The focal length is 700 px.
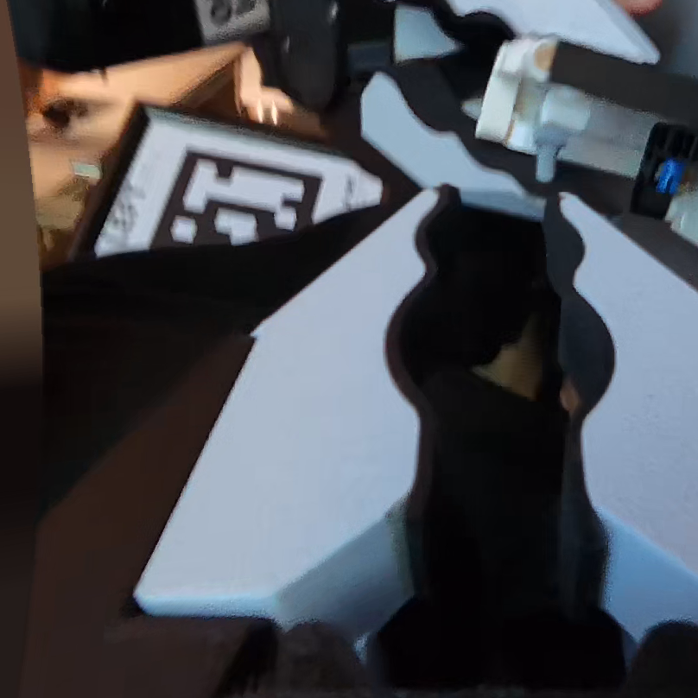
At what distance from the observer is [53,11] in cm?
19.9

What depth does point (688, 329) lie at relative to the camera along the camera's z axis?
8.8 cm

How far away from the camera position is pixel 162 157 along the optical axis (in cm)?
80.1

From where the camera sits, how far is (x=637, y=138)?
13.3 cm

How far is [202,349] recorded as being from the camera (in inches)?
15.14

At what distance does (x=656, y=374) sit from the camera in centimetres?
8.2

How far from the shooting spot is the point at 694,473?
0.070 m

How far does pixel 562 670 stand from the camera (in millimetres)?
263

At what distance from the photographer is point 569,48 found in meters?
0.114
